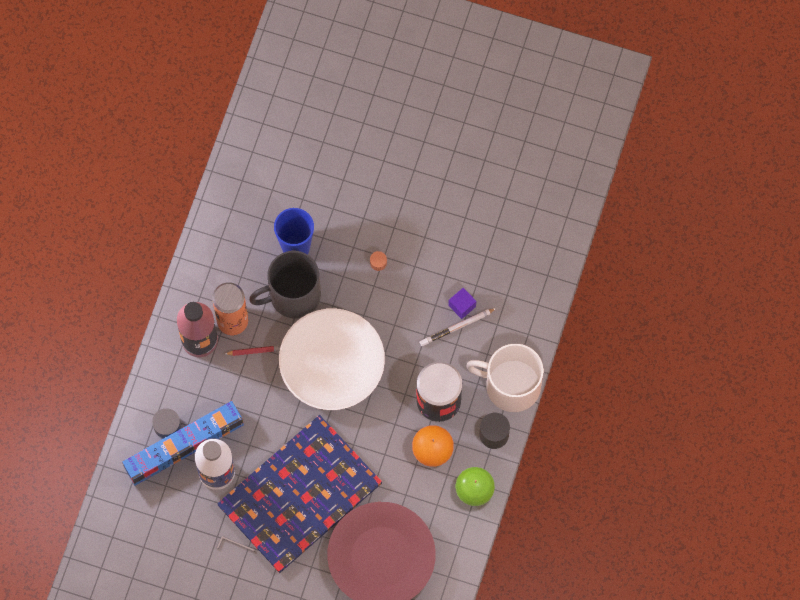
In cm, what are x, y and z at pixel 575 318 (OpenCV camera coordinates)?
(32.9, 3.5, 589.8)

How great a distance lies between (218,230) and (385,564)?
0.643m

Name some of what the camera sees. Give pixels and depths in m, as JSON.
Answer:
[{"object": "box", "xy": [182, 443], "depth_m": 5.158}, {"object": "bottle", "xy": [214, 464], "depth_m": 5.064}]

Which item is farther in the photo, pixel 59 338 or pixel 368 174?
pixel 59 338

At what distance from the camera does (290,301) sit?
5175mm

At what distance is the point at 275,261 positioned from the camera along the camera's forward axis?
204.47 inches

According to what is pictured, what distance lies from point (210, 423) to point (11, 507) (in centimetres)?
76.3

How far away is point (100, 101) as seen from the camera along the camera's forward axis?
602.8 cm

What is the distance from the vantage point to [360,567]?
16.841 feet

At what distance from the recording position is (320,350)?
5.244 meters

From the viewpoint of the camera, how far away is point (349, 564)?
202.08 inches

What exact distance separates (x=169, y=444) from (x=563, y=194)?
79.5 centimetres

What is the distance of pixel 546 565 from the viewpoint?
575.6 centimetres

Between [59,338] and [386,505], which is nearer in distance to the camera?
[386,505]

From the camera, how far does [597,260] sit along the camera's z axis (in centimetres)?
593.2

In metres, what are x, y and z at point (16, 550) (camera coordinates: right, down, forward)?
(-0.704, 0.460, 5.766)

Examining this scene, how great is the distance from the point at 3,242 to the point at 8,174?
0.137 metres
